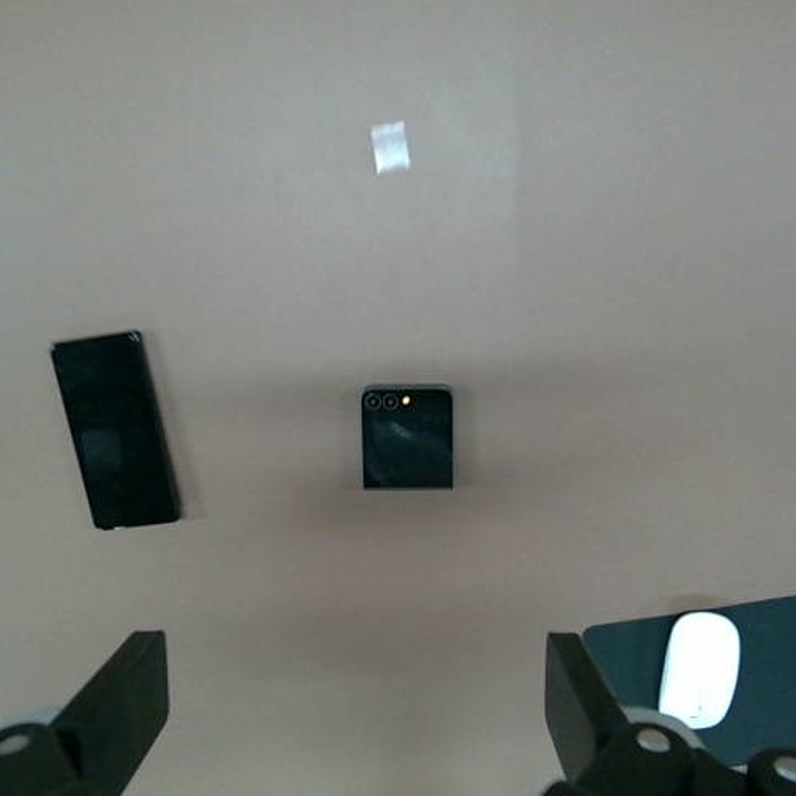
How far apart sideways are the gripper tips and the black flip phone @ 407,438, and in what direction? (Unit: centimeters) right: 1.7 centimeters
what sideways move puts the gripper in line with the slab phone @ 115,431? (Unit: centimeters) left: 21.5 centimeters
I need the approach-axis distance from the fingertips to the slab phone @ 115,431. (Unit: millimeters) 345 millimeters
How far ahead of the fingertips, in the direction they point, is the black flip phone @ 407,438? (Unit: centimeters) 34.1 centimeters
